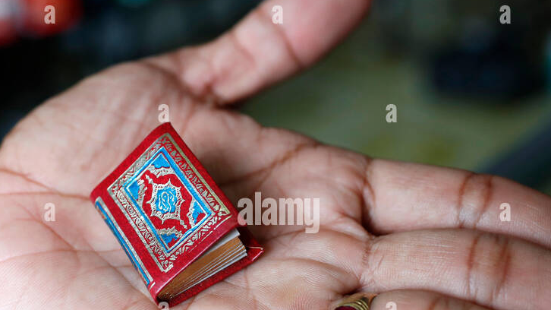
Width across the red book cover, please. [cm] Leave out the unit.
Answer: 2.8
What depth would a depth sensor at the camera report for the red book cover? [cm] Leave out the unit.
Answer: 26.8
